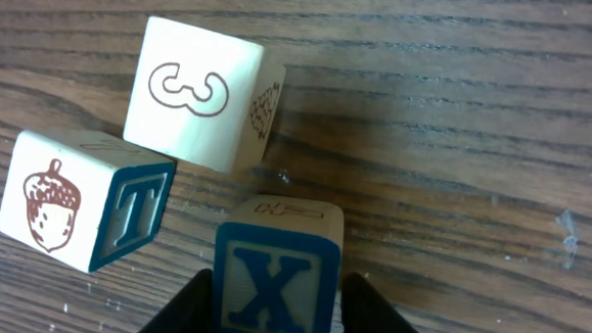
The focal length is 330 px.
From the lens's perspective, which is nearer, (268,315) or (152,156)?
(268,315)

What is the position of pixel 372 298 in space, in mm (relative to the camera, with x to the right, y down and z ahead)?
(17, 30, 74)

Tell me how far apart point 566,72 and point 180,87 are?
0.102 m

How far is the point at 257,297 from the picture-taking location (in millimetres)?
78

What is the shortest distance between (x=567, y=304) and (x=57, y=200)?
5.69 inches

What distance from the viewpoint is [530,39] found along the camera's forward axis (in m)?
0.092

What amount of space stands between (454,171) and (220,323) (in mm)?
77

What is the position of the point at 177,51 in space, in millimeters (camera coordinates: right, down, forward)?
(-27, -26, 76)

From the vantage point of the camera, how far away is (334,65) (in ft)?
0.328

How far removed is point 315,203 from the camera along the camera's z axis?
0.100m

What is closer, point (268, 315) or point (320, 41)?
point (268, 315)

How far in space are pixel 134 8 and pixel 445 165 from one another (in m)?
0.110

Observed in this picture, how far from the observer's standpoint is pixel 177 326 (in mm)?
62

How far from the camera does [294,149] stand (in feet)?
0.342

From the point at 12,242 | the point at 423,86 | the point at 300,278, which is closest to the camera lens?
the point at 300,278

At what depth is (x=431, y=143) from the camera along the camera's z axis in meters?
0.098

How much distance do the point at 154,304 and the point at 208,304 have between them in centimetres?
5.2

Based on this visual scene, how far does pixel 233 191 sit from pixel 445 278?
2.80 inches

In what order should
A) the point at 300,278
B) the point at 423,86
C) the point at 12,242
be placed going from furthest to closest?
the point at 12,242 → the point at 423,86 → the point at 300,278

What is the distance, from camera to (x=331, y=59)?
0.100 metres

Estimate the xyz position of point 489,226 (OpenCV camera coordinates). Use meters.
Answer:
(0.057, 0.018, 0.098)

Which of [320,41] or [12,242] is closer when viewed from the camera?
[320,41]

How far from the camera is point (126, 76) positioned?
110 millimetres
